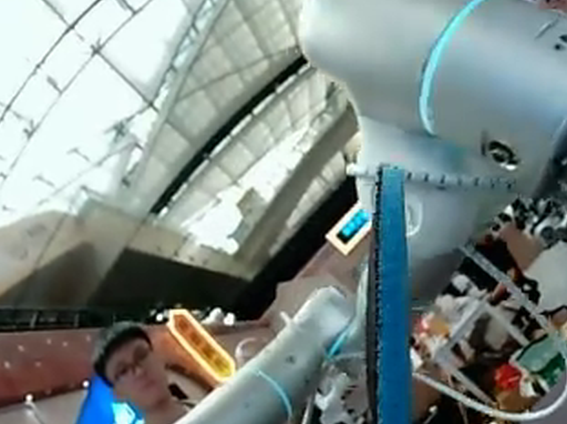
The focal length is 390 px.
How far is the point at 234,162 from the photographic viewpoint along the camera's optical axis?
651.4 cm

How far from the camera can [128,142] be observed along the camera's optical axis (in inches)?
198.66

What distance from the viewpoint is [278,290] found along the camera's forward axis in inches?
301.95

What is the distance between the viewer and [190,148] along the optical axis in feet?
19.237

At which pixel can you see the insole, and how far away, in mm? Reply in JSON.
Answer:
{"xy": [392, 357], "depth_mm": 83}

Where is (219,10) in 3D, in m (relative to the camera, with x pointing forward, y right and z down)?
(4.801, -1.070, -2.820)

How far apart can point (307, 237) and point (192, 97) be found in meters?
3.883

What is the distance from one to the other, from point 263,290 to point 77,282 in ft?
13.042

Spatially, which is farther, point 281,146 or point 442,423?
point 281,146

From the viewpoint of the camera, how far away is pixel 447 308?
8.532 feet

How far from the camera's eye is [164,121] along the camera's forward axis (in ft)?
17.294

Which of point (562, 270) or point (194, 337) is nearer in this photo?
point (562, 270)

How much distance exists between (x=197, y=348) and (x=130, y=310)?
157.9 cm

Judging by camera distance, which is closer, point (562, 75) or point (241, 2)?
point (562, 75)

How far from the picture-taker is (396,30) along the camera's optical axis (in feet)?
0.575

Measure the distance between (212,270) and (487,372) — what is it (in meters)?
5.715

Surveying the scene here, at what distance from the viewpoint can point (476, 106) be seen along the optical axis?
0.157 meters

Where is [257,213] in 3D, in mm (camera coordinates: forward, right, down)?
(7223, -478, 22)
